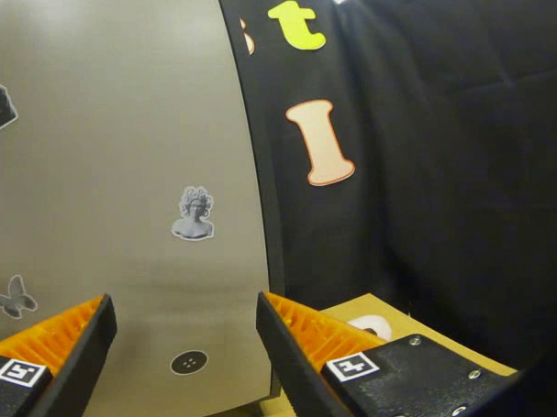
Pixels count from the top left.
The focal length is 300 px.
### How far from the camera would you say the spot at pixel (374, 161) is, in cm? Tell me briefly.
Depth: 99.0cm.

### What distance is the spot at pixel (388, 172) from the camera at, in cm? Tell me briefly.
Maybe 98.3cm.

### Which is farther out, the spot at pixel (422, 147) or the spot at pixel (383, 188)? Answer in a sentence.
The spot at pixel (383, 188) lies farther out.

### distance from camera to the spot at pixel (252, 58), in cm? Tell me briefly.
85.2cm, roughly.

